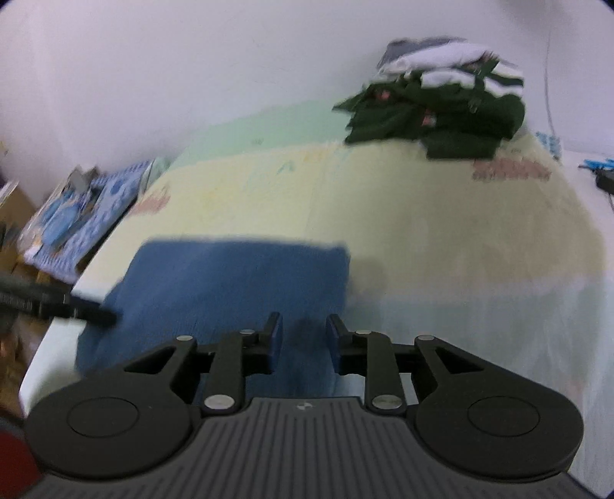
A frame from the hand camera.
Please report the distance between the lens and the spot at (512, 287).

19.4 cm

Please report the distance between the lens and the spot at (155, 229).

41.7 cm

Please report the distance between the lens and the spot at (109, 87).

60.7 cm

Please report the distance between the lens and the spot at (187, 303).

17.4 cm

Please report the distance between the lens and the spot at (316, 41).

50.1 cm

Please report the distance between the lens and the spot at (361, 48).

49.5 cm

